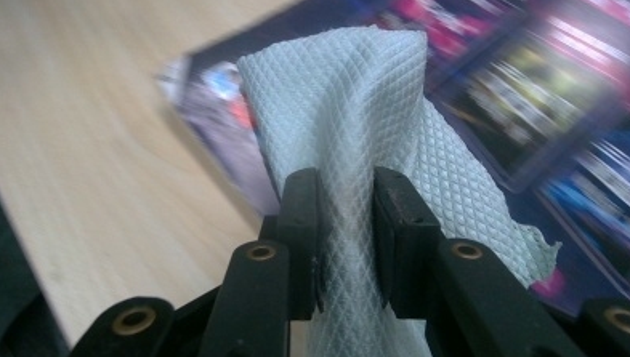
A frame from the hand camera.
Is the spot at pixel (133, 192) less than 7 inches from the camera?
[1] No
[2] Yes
[2]
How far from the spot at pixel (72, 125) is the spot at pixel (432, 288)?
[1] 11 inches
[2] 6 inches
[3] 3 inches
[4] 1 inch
[2]
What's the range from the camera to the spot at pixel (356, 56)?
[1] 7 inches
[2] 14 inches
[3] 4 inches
[3]
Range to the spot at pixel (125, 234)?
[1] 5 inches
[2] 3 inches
[1]
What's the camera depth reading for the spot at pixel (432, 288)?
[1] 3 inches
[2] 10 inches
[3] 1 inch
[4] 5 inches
[1]
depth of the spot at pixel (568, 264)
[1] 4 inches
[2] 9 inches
[1]
